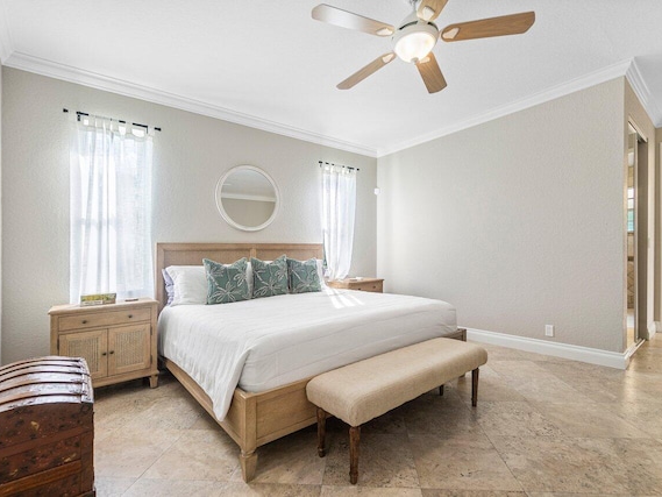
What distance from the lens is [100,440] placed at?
6.86 feet

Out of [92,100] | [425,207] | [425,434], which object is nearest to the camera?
[425,434]

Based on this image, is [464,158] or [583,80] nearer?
[583,80]

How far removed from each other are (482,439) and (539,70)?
318cm

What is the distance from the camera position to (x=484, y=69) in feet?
9.78

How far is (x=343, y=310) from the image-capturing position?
2.54 metres

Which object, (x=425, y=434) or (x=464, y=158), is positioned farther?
(x=464, y=158)

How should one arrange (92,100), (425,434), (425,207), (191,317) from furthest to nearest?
1. (425,207)
2. (92,100)
3. (191,317)
4. (425,434)

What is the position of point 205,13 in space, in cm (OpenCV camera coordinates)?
(-87, -164, 231)

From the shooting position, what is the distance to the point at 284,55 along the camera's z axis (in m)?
2.79

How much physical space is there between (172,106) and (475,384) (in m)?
3.86

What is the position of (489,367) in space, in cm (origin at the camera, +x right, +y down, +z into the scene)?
(156, 117, 318)

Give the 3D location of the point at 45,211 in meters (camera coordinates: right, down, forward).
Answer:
(-2.43, -0.32, 2.86)

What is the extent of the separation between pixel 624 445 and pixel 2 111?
499 cm

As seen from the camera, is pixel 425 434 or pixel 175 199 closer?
pixel 425 434

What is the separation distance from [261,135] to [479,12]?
2.69 metres

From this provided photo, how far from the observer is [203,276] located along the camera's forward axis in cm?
319

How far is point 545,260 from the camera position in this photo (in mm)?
3494

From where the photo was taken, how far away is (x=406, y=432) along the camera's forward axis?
6.92 feet

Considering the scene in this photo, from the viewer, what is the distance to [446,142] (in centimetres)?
445

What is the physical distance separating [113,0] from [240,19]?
801mm

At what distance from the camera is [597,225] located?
313 centimetres

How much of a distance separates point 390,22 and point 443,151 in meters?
2.37
